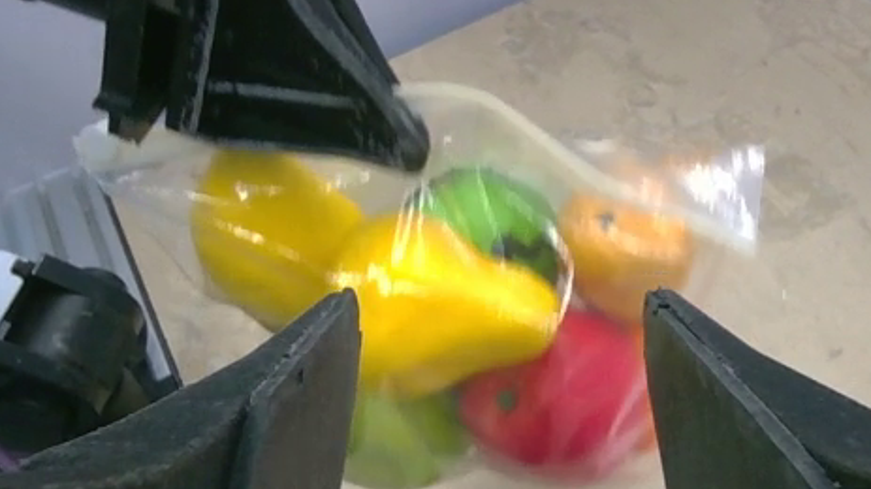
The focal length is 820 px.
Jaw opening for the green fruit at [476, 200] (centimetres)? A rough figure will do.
Roughly 3 centimetres
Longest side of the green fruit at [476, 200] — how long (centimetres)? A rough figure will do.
Roughly 5 centimetres
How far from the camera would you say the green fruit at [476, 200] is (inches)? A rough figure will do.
Roughly 12 inches
